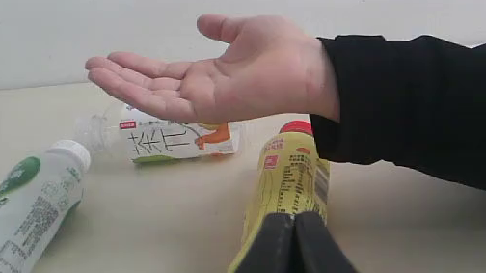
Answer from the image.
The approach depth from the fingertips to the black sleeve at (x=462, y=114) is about 15.9 centimeters.
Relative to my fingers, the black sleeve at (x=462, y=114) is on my right.
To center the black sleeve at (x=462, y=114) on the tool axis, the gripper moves 10.2 centimeters to the right and 2.2 centimeters down.
